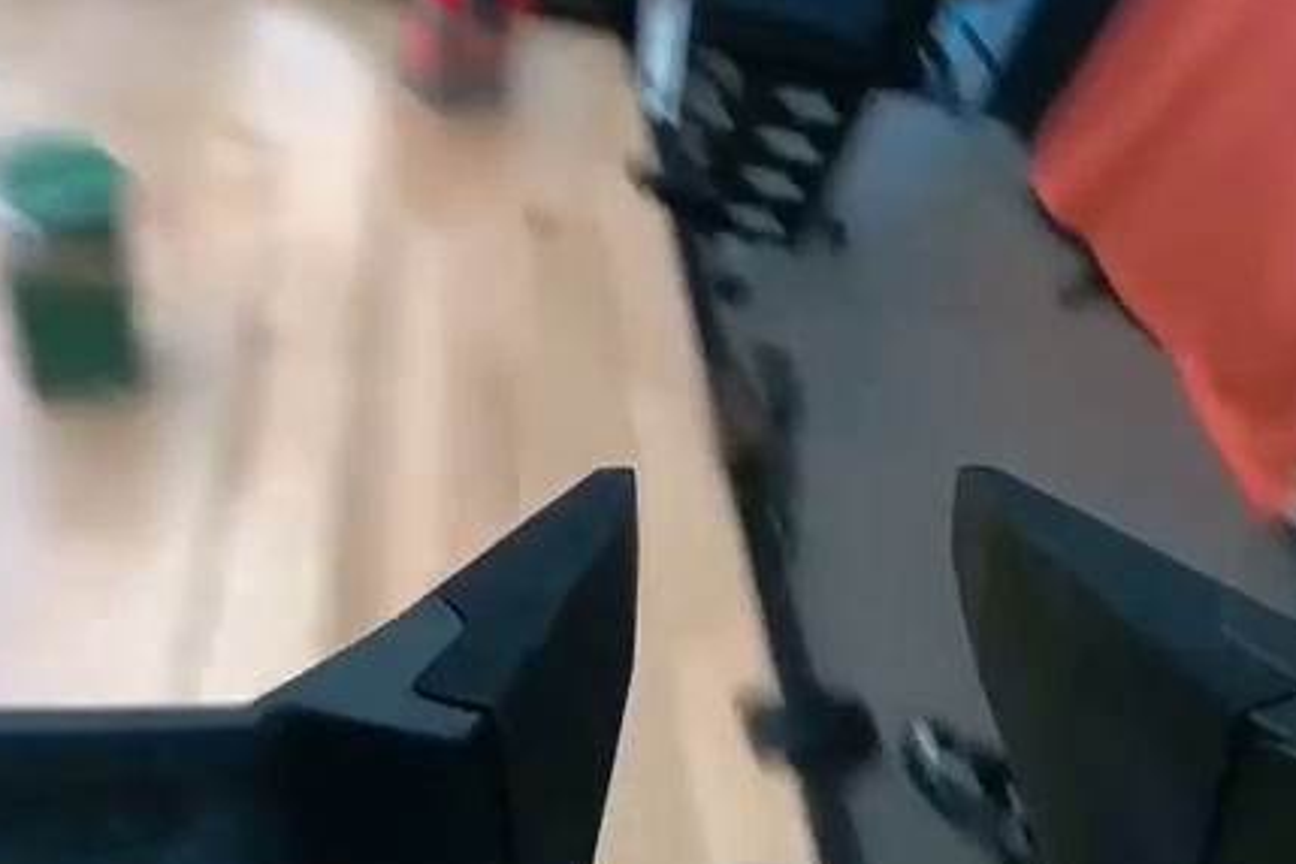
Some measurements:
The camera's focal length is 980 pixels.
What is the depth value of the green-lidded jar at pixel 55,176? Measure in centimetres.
The camera is 35.1 centimetres from the green-lidded jar at pixel 55,176.

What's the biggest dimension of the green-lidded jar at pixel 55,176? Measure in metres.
0.106 metres end to end.

